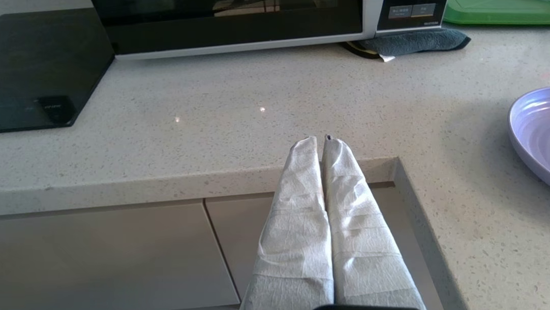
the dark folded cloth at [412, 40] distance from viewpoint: 48.9 centimeters
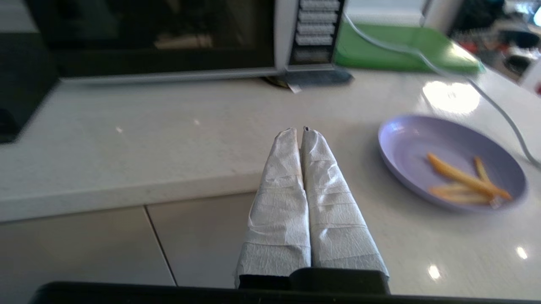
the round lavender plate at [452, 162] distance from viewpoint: 40.6 centimeters
